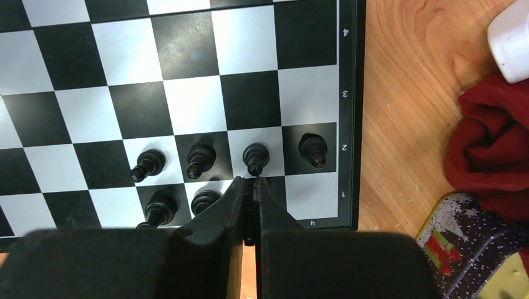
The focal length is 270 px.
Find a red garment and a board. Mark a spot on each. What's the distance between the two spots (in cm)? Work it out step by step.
Red garment: at (487, 155), depth ~ 14.5 cm
Board: at (135, 76), depth ~ 14.6 cm
Offset in the image plane ~ 19.8 cm
Depth offset = 14.6 - 14.5 = 0.1 cm
Total distance = sqrt(offset in the image plane**2 + depth offset**2) = sqrt(19.8**2 + 0.1**2) = 19.8 cm
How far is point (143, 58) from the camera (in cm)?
14.3
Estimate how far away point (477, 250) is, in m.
0.150
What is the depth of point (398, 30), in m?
0.151
